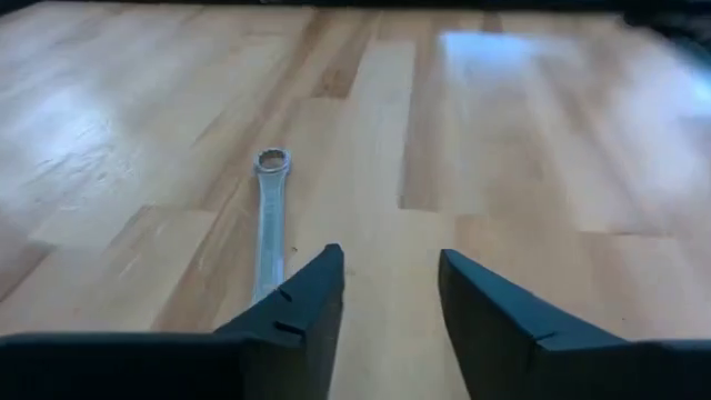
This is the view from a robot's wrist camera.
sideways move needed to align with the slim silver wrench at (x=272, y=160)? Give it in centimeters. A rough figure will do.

6 centimeters left

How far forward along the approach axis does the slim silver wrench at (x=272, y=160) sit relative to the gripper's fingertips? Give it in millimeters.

122 millimeters

